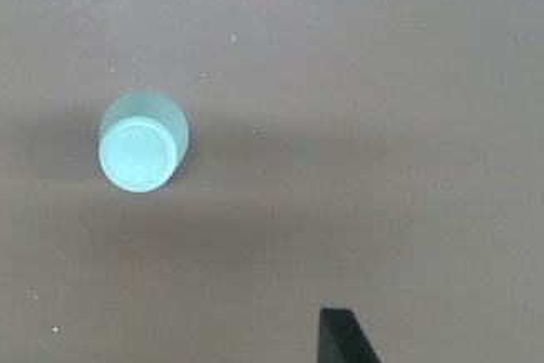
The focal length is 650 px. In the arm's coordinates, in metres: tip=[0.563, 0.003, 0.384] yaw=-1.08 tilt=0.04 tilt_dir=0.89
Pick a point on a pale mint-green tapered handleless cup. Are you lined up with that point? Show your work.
Pale mint-green tapered handleless cup: at (144, 136)
Spot straight below the gripper: (164, 138)
Offset right in the image ≈ -0.014 m
Offset up in the image ≈ 0.002 m
Image right, in the arm's axes = (cos(yaw), sin(yaw)) = (cos(-1.08), sin(-1.08)) = (0.471, -0.882)
Image up, in the arm's axes = (-sin(yaw), cos(yaw)) = (0.882, 0.471)
Move = offset right × image right + offset up × image up = -0.014 × (0.471, -0.882) + 0.002 × (0.882, 0.471) = (-0.005, 0.013) m
Goal = tip + move = (0.563, 0.003) + (-0.005, 0.013) = (0.558, 0.016) m
Length of the move = √((-0.005)² + 0.013²) = 0.014 m
Lined up (within 0.02 m)? 0.014 < 0.02, so yes
